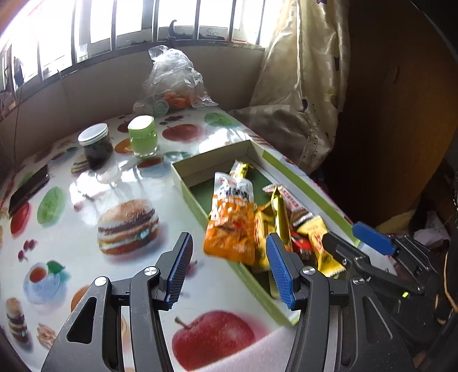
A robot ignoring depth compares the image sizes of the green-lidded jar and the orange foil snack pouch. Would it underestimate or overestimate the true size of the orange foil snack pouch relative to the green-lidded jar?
overestimate
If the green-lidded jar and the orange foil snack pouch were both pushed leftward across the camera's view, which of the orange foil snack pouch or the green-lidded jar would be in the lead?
the green-lidded jar
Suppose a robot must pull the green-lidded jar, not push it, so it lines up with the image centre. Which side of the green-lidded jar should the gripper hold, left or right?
right
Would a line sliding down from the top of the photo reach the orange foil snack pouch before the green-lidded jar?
no
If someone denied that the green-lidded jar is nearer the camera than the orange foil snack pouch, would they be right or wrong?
right
